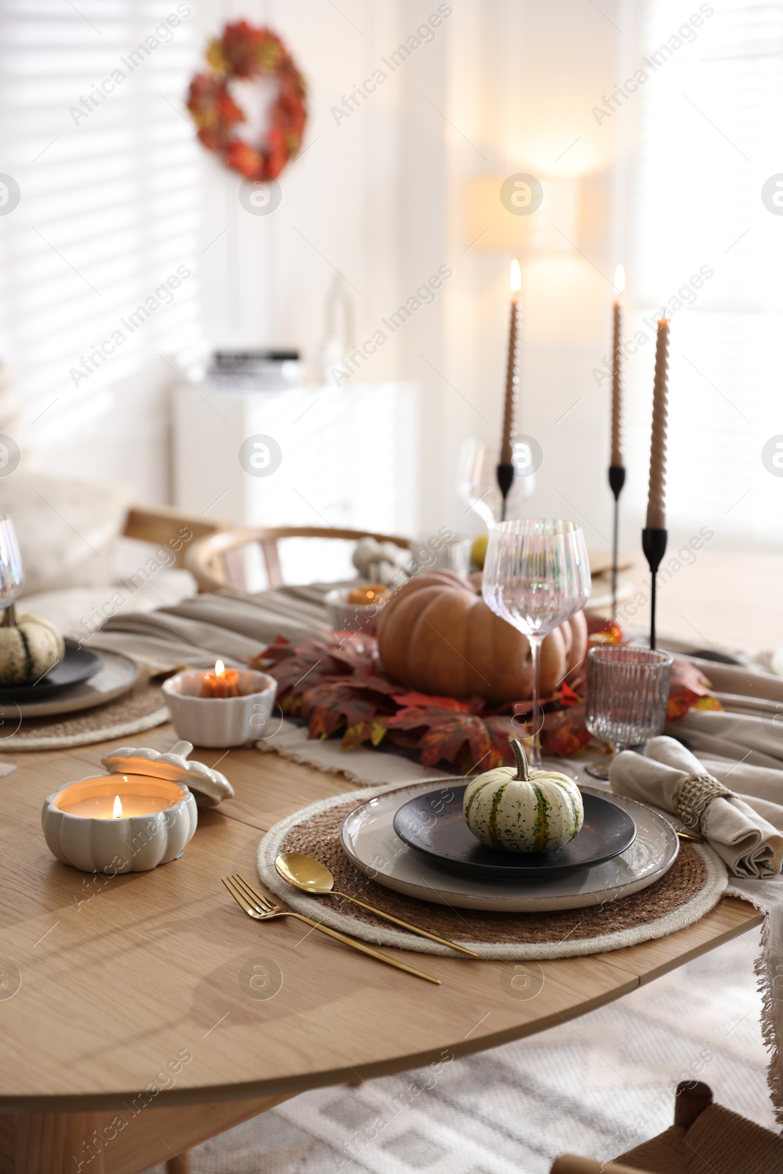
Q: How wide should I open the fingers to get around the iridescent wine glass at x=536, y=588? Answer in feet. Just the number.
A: 0.3
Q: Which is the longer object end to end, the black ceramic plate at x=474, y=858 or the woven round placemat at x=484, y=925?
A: woven round placemat
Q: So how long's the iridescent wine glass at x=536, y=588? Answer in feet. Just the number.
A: 0.7
